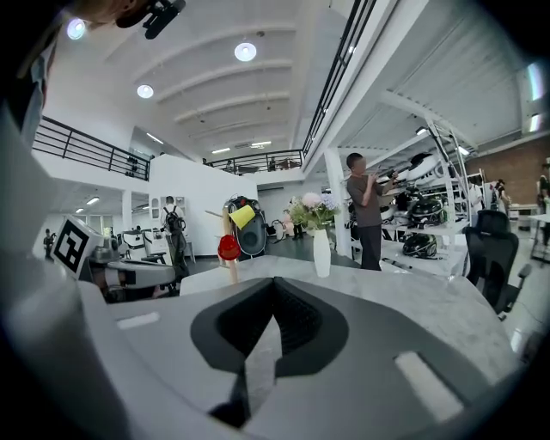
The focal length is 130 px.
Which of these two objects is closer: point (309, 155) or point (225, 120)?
point (309, 155)

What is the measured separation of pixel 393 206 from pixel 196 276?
220.5 cm

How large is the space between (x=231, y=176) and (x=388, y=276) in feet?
12.91

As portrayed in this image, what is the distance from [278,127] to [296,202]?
25.196 ft

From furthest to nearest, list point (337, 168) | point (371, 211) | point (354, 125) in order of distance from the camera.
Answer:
point (337, 168) → point (354, 125) → point (371, 211)

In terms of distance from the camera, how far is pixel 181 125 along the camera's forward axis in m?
4.84

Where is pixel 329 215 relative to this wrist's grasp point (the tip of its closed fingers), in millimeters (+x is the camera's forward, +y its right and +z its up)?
(382, 218, 51)

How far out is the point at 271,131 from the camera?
22.545 feet

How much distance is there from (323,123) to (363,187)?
1883 mm

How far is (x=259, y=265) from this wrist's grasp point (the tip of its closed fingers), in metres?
0.74

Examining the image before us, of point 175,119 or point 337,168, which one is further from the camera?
point 175,119

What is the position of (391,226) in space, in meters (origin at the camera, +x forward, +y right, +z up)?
(1.254, 1.388, -0.141)

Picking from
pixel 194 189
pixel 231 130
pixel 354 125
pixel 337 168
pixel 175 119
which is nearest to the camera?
pixel 354 125

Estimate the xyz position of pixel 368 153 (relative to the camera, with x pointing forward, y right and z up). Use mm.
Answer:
(3053, 2642, 1756)

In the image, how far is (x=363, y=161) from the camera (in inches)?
46.08

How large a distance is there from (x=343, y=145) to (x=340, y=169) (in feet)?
3.26

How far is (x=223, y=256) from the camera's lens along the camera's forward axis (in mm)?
388

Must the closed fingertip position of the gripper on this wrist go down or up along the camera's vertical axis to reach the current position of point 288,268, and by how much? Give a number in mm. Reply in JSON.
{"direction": "down", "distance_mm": 245}

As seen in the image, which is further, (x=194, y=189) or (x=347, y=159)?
(x=194, y=189)

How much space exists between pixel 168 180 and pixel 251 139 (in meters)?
5.65

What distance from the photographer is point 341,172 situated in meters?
2.52

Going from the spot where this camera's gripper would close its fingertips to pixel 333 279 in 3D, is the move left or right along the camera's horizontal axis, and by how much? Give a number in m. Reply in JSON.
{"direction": "right", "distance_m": 0.250}

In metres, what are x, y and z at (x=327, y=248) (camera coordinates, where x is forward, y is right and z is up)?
(0.521, 0.221, -0.145)

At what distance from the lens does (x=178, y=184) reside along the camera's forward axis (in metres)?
3.46

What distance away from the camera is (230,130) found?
6206 millimetres

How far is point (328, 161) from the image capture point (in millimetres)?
2601

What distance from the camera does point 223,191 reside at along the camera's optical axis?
3625 mm
